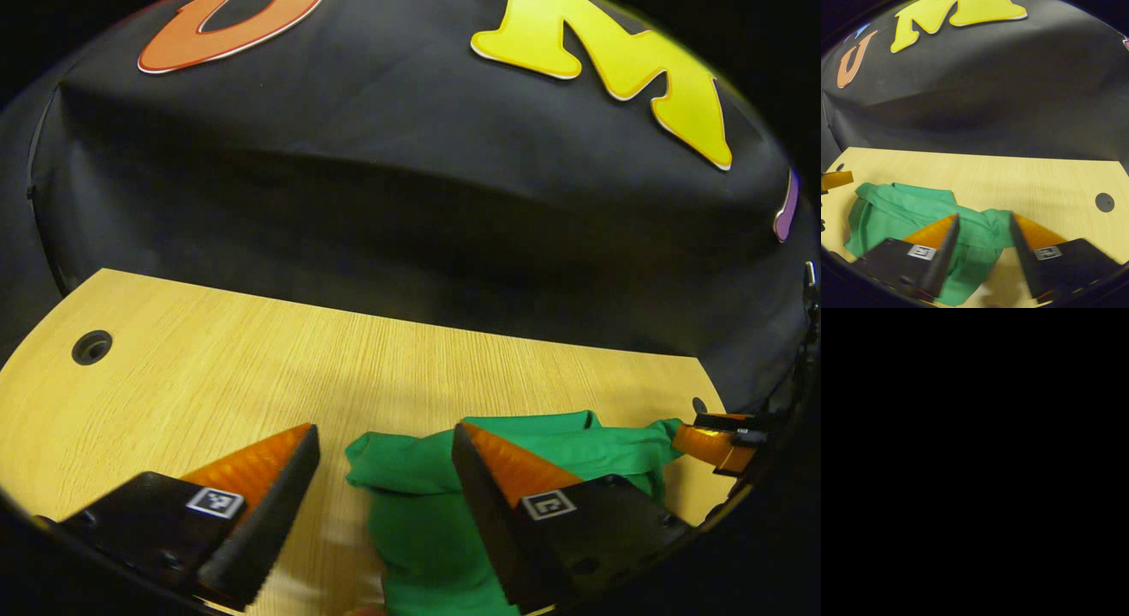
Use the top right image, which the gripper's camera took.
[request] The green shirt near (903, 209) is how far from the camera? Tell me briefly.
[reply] Estimated at 0.212 m.
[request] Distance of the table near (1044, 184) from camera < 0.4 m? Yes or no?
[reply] Yes.
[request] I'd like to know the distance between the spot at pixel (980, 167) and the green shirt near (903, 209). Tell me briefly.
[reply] Straight line: 0.194 m.
